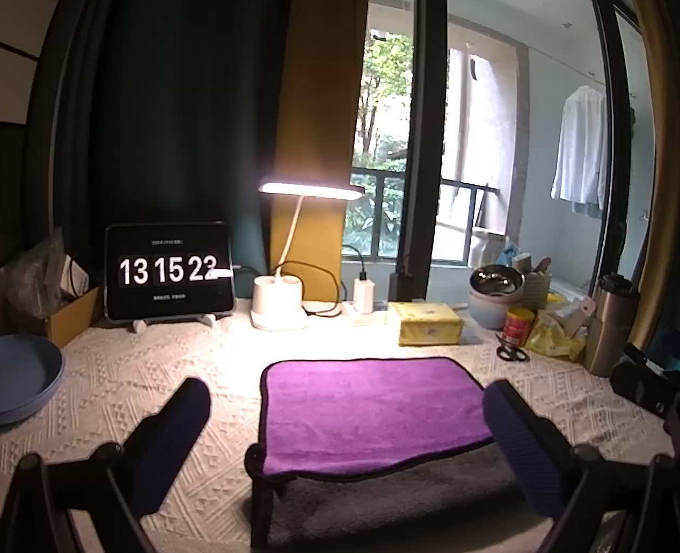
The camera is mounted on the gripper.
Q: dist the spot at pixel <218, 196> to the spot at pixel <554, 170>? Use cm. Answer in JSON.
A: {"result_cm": 249.5}
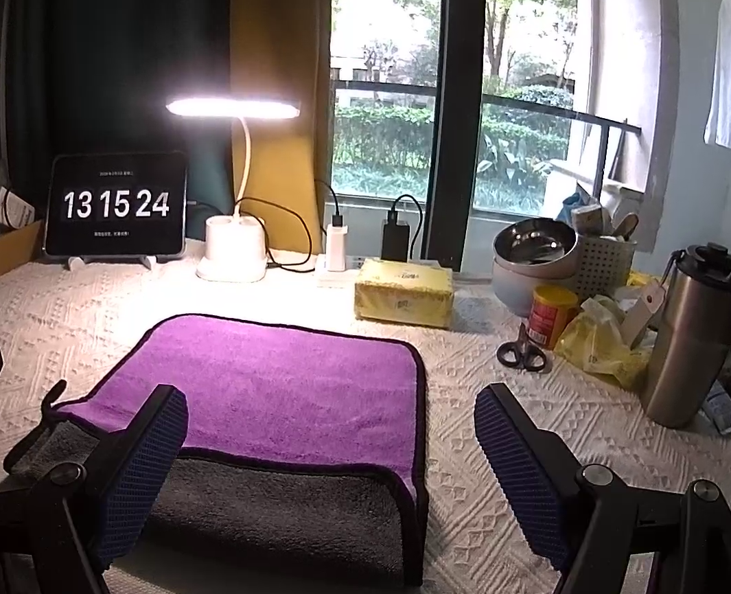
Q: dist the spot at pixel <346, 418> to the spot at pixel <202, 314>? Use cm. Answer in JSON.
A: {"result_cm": 24.5}
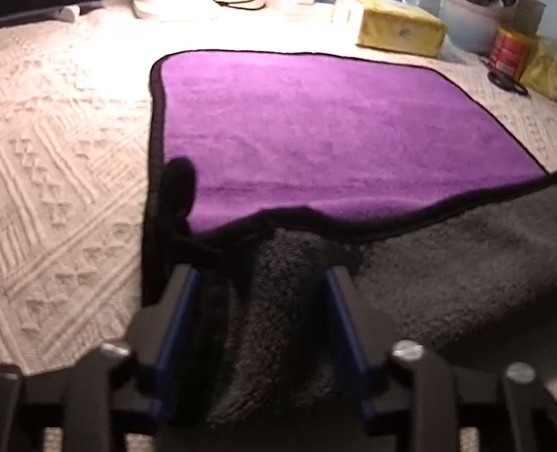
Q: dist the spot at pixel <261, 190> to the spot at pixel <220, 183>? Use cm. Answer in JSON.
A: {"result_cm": 2.1}
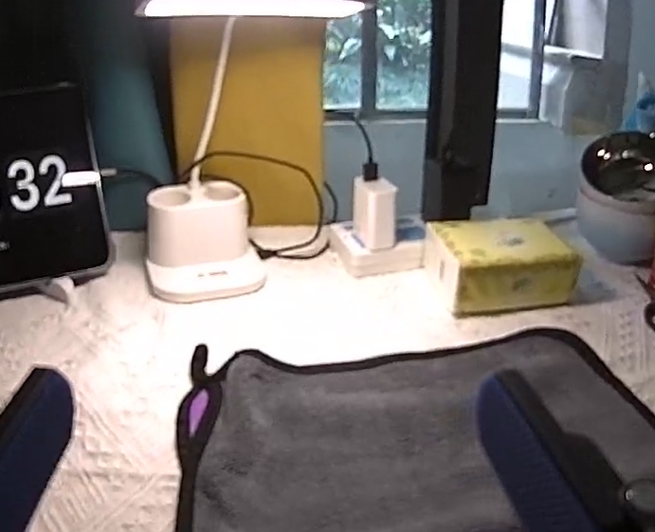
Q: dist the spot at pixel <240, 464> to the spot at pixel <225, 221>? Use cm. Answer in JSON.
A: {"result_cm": 26.4}
